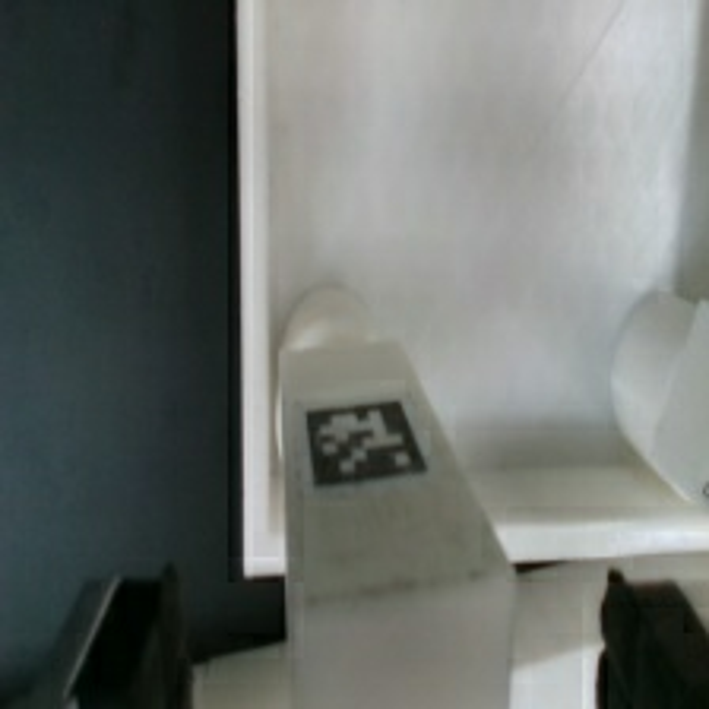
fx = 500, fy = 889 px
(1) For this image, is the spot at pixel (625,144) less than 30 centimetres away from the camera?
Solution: Yes
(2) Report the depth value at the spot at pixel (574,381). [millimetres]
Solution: It's about 171 millimetres away.
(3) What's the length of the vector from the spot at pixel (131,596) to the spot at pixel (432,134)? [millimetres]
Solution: Around 113 millimetres, point to point.
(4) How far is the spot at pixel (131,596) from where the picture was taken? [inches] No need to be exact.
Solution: Looks like 3 inches.
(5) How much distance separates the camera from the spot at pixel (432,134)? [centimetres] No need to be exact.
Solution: It's about 15 centimetres away.
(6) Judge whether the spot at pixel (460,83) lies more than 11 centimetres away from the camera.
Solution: Yes
